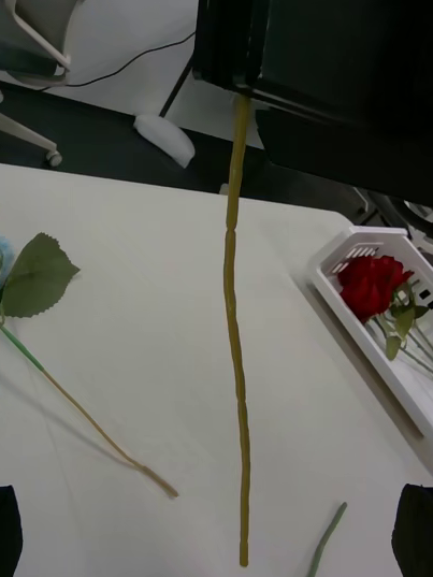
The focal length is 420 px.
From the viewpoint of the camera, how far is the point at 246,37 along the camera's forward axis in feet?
0.37

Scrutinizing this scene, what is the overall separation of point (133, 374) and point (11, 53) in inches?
46.59

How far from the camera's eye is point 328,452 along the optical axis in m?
0.50

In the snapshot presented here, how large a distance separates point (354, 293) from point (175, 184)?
64.41 inches

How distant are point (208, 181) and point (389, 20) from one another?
2351mm

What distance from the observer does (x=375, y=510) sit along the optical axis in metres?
0.49

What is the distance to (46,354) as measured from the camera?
37.9 centimetres

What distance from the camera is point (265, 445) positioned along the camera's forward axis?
17.98 inches

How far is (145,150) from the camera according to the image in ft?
7.25

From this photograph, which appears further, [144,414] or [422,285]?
[422,285]

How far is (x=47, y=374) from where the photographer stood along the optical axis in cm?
36.4

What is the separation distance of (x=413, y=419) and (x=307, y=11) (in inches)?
25.02

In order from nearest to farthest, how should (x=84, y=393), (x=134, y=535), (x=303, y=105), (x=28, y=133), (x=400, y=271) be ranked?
(x=303, y=105) < (x=134, y=535) < (x=84, y=393) < (x=400, y=271) < (x=28, y=133)

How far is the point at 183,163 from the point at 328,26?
91.58 inches

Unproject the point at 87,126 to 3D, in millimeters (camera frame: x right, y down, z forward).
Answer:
(-630, -793, 2042)

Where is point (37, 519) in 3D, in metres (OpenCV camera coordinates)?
(-0.128, 0.165, 0.294)

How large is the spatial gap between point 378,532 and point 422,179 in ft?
1.55

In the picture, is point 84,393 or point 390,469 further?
point 390,469

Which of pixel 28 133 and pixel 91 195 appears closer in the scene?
pixel 91 195

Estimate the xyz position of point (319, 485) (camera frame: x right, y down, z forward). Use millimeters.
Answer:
(114, 218, 464)

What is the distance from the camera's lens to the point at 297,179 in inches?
123.43

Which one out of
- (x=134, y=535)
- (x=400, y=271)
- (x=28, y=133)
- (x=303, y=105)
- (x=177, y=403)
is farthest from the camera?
(x=28, y=133)

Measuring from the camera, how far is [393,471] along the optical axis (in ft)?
1.81
